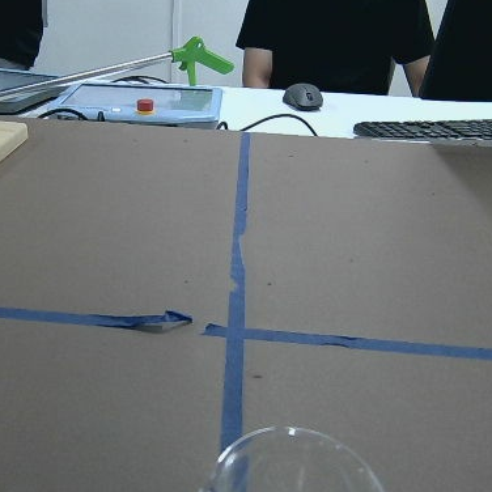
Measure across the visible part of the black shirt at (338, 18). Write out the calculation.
True span ≈ 48.9 cm
Edge pixels: (246, 14), (428, 22)
Span in the image = sqrt((428 - 246)^2 + (22 - 14)^2) = 182 px
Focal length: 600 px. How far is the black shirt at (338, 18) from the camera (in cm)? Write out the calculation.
Distance from the camera = focal length * true span / span in the image = 600 * 48.9 / 182 = 161.2 cm
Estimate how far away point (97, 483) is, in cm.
24.9
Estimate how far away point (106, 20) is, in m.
2.48
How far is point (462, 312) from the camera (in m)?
0.38
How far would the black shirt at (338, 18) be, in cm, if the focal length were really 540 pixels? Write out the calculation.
Distance from the camera = focal length * true span / span in the image = 540 * 48.9 / 182 = 145.1 cm
